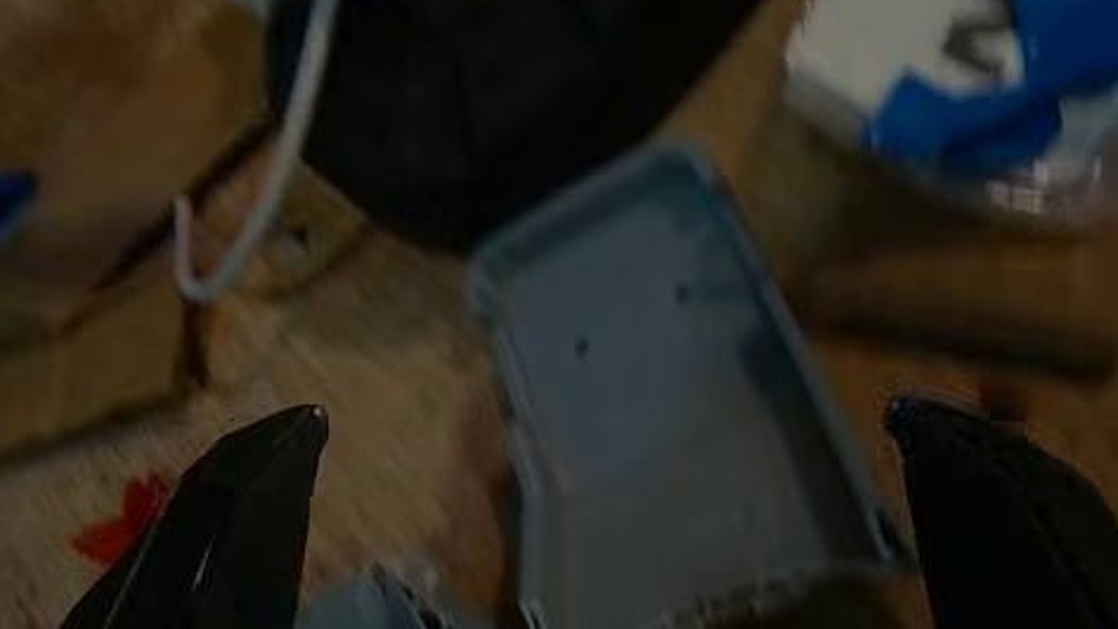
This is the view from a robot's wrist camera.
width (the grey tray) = 4.8 centimetres
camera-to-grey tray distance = 14.5 centimetres
